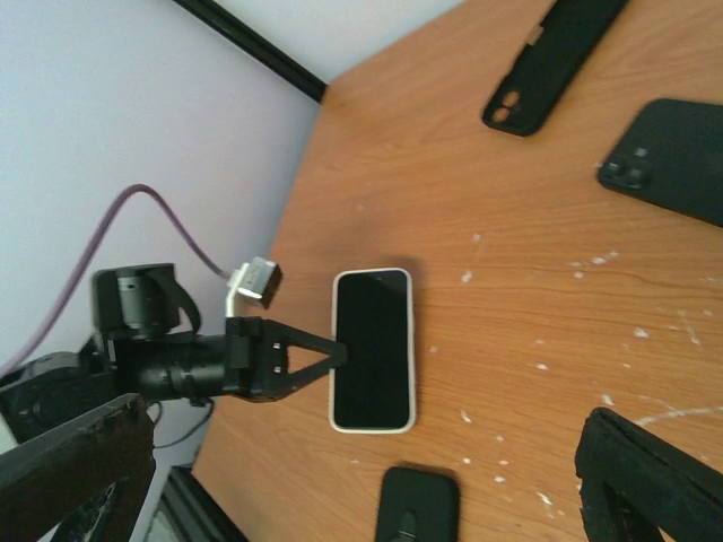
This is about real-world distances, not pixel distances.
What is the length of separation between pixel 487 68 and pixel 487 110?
0.071 meters

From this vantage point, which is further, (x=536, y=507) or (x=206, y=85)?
(x=206, y=85)

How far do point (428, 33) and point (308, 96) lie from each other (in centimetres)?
32.8

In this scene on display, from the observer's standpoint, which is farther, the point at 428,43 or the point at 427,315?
the point at 428,43

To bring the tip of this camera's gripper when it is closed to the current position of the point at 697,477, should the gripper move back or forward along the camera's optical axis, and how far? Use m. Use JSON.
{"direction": "back", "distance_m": 0.031}

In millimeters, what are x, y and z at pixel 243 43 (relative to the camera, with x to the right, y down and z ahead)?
(-205, -394, 766)

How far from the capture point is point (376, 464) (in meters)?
0.395

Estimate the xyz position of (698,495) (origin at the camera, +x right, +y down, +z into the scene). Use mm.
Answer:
(48, 32, 62)

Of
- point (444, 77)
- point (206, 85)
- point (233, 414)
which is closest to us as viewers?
point (444, 77)

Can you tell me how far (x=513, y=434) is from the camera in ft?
1.020

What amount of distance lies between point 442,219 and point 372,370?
0.542ft

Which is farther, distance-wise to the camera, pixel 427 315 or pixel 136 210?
pixel 136 210

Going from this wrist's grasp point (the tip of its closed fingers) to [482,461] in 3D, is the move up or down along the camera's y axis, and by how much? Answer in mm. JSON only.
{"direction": "down", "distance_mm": 108}

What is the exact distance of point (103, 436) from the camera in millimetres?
78

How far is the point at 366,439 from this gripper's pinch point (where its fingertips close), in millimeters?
345

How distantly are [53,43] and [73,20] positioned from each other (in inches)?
1.84

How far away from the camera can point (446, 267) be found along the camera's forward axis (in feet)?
1.375

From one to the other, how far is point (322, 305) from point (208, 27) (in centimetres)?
53.7

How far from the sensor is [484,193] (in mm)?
416

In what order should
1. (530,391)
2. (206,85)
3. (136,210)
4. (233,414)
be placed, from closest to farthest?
1. (530,391)
2. (233,414)
3. (136,210)
4. (206,85)

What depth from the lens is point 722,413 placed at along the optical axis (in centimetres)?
23.0

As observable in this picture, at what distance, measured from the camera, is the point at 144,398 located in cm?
38.4

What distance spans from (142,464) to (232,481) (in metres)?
0.542

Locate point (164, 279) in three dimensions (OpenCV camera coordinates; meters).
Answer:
(-0.177, 0.010, 0.397)

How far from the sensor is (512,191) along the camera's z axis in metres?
0.391

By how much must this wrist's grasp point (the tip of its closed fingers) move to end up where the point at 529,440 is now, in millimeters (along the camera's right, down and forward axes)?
(114, 85, 205)

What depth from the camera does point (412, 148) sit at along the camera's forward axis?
0.532 metres
